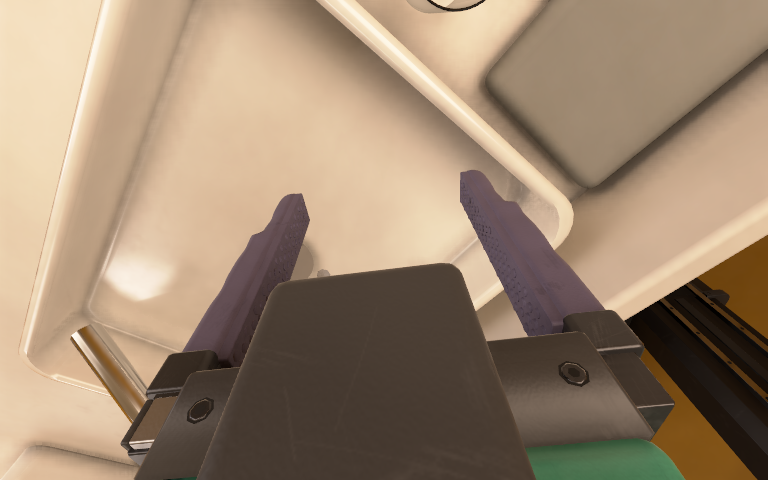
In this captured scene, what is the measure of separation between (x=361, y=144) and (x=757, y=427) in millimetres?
677

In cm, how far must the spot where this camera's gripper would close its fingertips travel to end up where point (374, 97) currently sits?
24.6

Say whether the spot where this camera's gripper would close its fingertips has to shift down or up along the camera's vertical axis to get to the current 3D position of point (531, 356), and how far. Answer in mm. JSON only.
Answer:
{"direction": "down", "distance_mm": 44}

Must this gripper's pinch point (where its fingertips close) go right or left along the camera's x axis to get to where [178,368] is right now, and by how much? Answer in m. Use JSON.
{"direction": "left", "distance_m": 0.048}

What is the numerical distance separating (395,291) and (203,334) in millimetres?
69

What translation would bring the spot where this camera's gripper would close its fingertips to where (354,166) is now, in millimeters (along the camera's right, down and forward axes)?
(-37, -73, 246)

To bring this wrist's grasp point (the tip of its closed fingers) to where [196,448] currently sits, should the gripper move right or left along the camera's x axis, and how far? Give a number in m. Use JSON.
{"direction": "left", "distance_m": 0.030}

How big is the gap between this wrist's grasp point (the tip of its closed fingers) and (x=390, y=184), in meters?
0.266

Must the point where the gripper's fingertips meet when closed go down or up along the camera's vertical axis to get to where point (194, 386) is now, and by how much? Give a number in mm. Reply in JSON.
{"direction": "down", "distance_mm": 52}

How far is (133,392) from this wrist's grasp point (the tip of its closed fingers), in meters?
0.264

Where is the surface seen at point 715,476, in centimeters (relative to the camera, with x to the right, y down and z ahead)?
(81.6, 58.2, 78.3)

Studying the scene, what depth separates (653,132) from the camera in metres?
0.382

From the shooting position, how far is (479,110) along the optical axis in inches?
15.59

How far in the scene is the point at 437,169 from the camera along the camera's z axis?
0.418 metres

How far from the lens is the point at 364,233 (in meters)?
0.470

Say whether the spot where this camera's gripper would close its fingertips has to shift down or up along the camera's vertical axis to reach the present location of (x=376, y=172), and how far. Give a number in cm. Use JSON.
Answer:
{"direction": "up", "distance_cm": 6.6}

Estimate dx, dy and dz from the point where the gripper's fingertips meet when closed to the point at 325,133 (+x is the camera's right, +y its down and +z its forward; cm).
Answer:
(-7.1, -10.8, 22.1)

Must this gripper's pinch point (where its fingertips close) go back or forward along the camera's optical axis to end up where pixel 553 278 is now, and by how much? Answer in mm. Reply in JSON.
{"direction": "back", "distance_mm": 79}

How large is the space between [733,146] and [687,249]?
0.123 m

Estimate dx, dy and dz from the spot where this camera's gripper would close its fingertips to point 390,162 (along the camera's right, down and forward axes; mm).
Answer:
(9, -78, 244)
